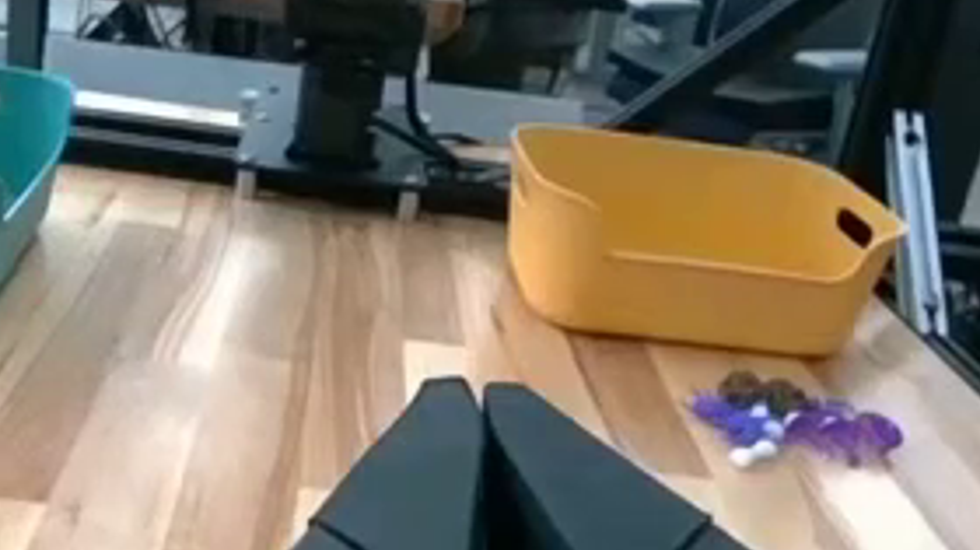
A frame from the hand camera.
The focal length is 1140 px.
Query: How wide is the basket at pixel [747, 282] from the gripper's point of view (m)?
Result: around 0.201 m
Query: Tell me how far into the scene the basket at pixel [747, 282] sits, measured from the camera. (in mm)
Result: around 601 mm
